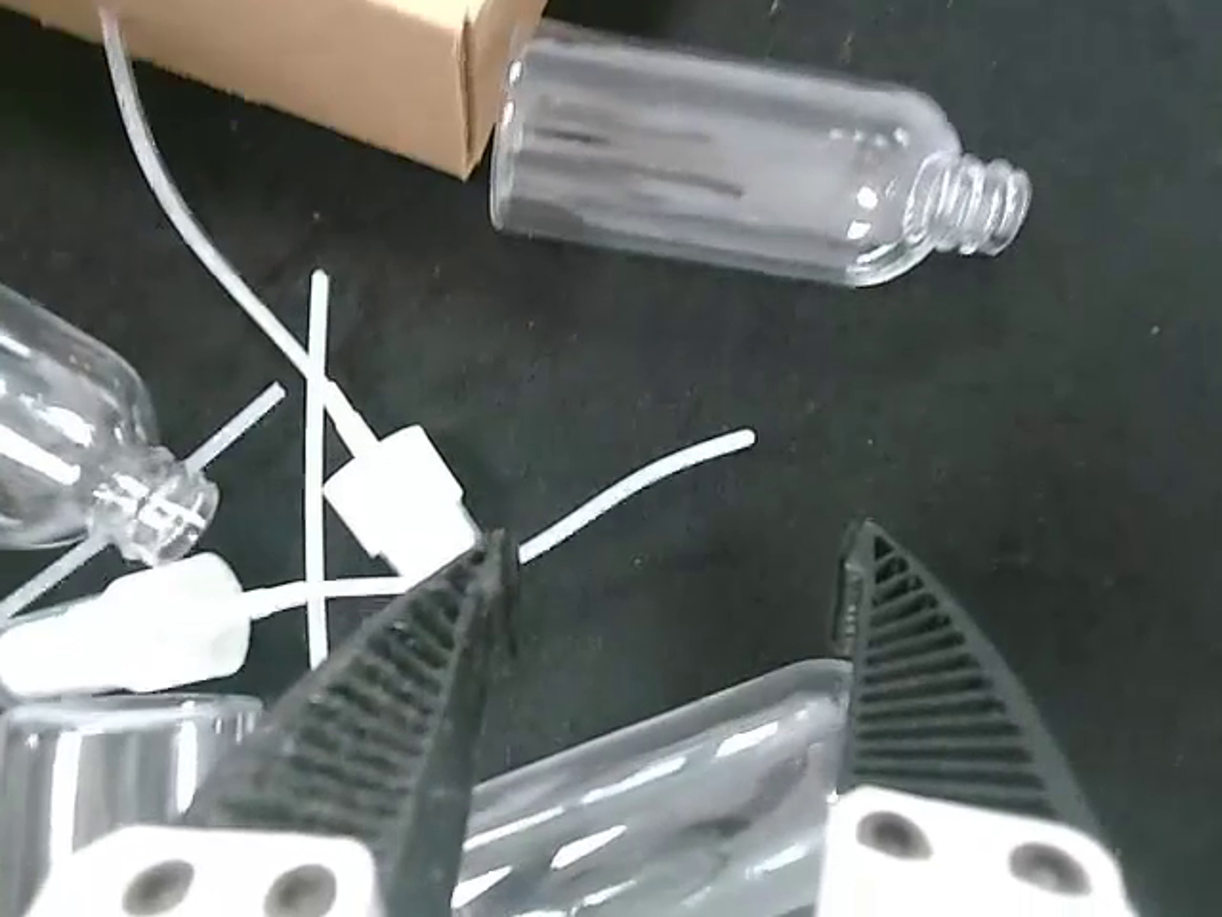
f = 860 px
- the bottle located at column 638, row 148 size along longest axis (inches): 4.4
